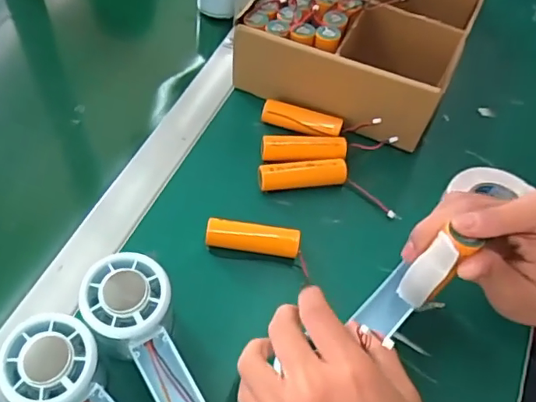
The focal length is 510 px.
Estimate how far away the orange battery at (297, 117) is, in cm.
46.2
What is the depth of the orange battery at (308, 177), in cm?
43.1
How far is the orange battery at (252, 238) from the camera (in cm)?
39.9
